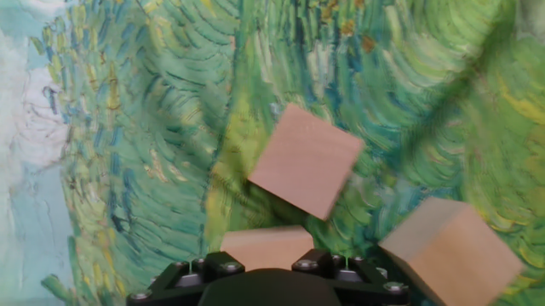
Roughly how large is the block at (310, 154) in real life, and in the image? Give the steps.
True span ≈ 5.9 cm
Endpoints: (286, 201), (327, 123)
Apparent span = sqrt((327 - 286)^2 + (201 - 123)^2) = 88 px
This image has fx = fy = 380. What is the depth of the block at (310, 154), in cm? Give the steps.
Depth = focal length * true span / apparent span = 380 * 5.9 / 88 = 25.5 cm
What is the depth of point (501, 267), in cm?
26.0
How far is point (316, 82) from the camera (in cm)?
31.5
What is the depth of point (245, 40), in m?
0.312
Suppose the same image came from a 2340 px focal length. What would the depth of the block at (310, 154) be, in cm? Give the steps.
Depth = focal length * true span / apparent span = 2340 * 5.9 / 88 = 156.9 cm
